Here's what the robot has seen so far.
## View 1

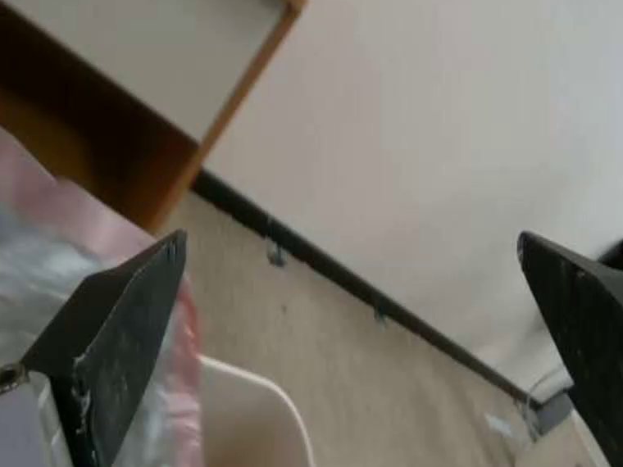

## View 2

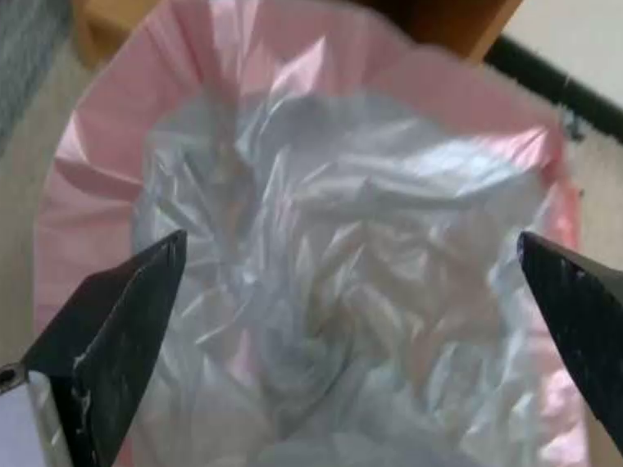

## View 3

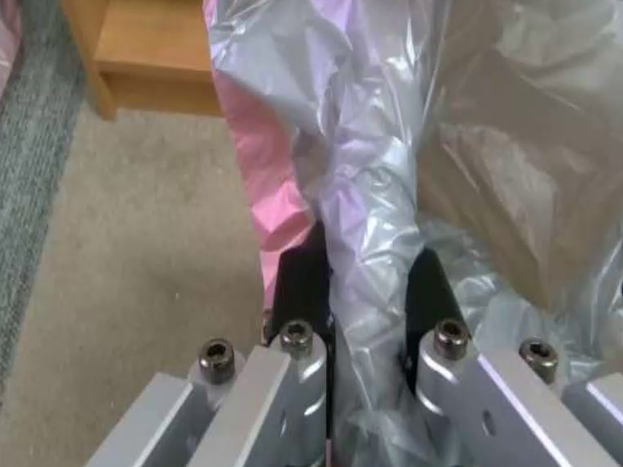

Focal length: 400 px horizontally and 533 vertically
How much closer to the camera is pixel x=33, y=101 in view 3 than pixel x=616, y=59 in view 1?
18.2 inches
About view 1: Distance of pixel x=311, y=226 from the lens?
41.0 inches
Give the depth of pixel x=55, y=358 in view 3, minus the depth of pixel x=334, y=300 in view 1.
-29.8 inches
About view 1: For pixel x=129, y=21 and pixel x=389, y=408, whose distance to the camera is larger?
Pixel x=389, y=408
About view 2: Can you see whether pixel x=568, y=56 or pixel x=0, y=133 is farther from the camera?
Pixel x=568, y=56
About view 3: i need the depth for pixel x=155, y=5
18.0 inches
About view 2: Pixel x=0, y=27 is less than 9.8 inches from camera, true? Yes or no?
No
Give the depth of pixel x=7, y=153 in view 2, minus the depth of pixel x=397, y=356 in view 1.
-33.0 inches
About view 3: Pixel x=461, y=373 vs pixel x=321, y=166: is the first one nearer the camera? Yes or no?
Yes
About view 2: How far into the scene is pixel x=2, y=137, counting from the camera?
17.0 inches
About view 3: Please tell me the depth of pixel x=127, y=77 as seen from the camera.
17.6 inches
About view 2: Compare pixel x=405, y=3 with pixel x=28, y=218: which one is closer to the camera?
Pixel x=28, y=218
